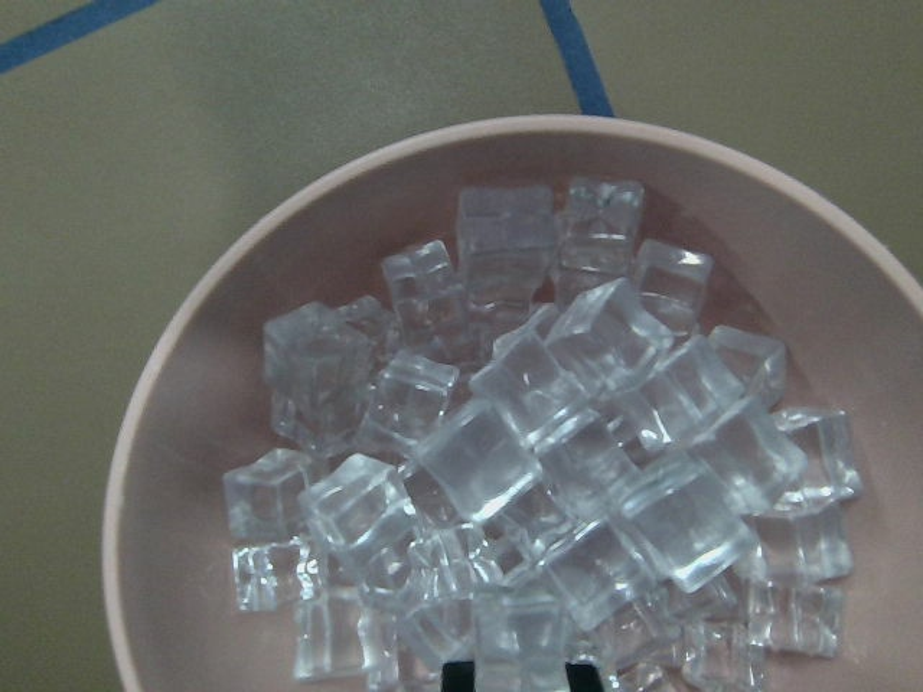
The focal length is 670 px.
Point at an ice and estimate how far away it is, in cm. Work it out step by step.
Pixel: (261, 489)
Edge pixels: (268, 451), (268, 541)
Apparent span = 541 − 451 = 90 px
Real span ≈ 2.5 cm
Distance = focal length × real span / apparent span = 670 × 2.5 / 90 = 18.6 cm
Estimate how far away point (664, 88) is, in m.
0.235
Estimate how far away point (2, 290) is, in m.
0.254
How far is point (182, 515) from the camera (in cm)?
17.5
